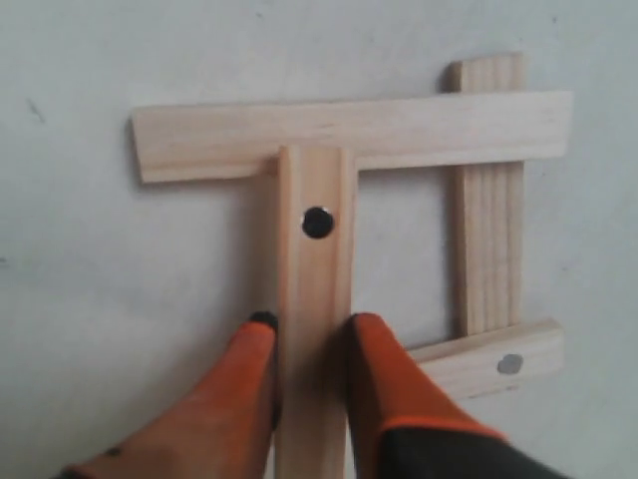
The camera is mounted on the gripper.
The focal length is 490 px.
Operator: camera to the wooden stick at 317,248 distance pls
Use cm.
Robot: 10.8 cm
Operator: depth of the crosswise stick at 349,135
Use cm.
Robot: 12.2 cm
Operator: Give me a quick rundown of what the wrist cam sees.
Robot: The gripper is at the bottom of the view with a light wooden stick between its fingers. More pale wooden sticks lie on a light grey surface, some crossing over each other. The image is a bit blurry.
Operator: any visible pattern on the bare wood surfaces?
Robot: Faint lengthwise wood grain
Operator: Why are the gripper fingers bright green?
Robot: They aren't green, the fingers look orange-red with dark parts.
Operator: Point 407,321 or point 327,412: which one is farther away from the camera?
Robot: Point 407,321
